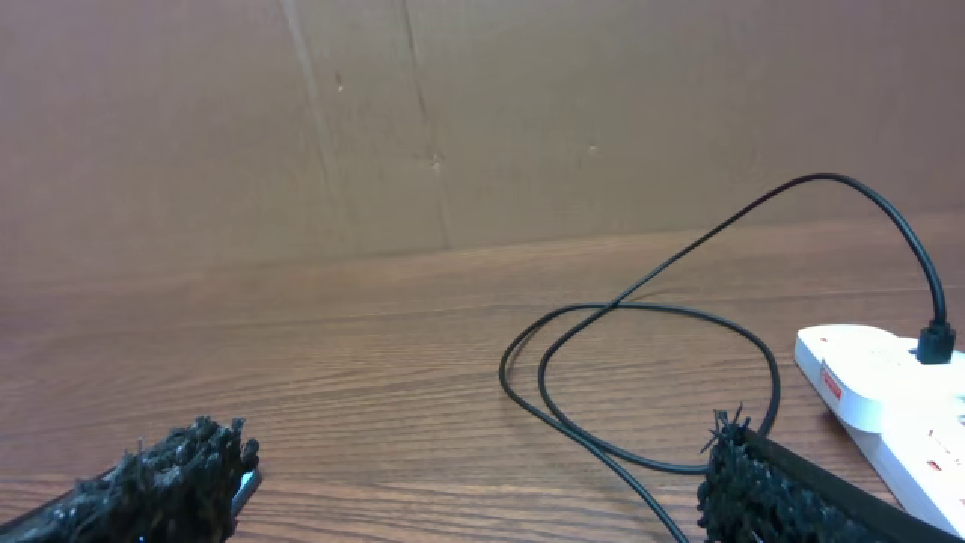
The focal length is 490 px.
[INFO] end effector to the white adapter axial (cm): 13
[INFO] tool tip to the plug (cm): 29
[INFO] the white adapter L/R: right
